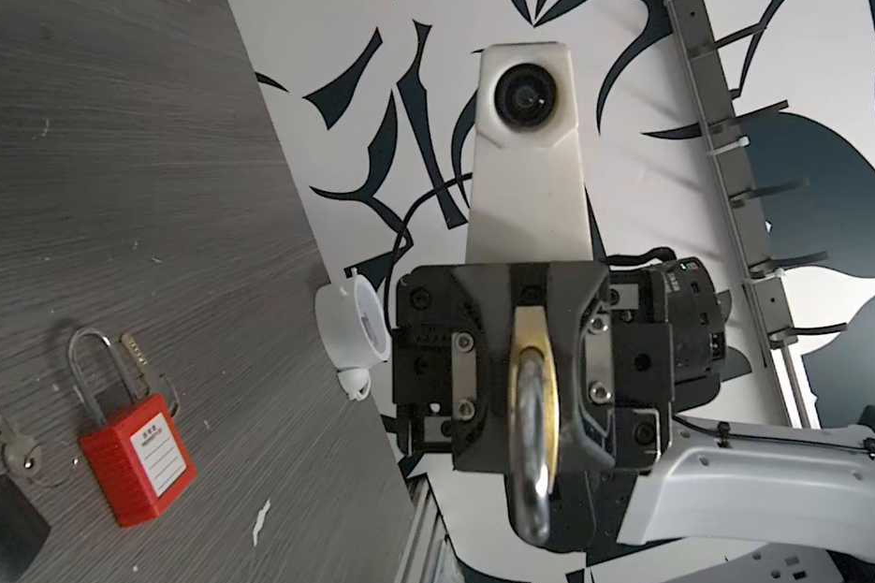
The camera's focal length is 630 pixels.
After a horizontal flip (left swapped with right), which half of the image would the red padlock be in, left or right?
[1] right
[2] left
[1]
Is there more horizontal room between the red padlock and the left edge of the photo than between it and the right edge?
[1] no
[2] yes
[1]
